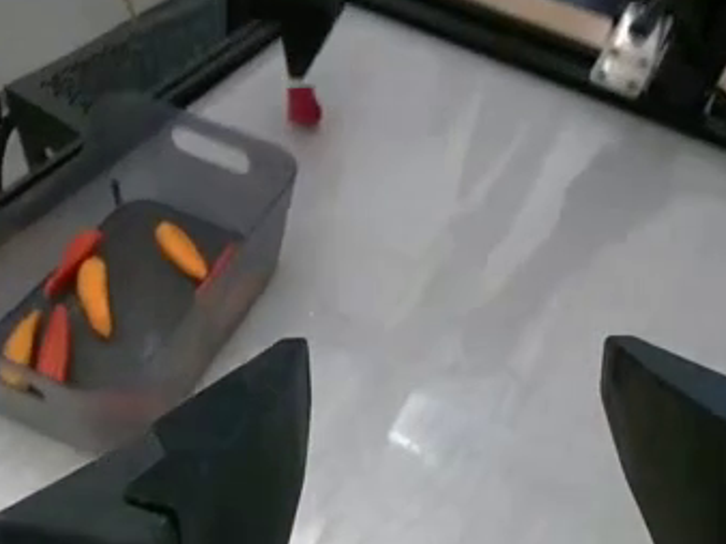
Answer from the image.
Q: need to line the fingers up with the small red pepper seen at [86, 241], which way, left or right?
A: Left
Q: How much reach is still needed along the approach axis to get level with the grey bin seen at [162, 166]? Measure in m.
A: 0.364 metres
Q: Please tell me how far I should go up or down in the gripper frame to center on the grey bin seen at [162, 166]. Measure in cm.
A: 4.6 centimetres down
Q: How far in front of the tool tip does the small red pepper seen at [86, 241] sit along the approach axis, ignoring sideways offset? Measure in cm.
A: 32.0 centimetres
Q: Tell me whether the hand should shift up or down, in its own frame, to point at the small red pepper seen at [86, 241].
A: Down
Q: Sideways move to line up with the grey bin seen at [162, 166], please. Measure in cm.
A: 16.5 centimetres to the left
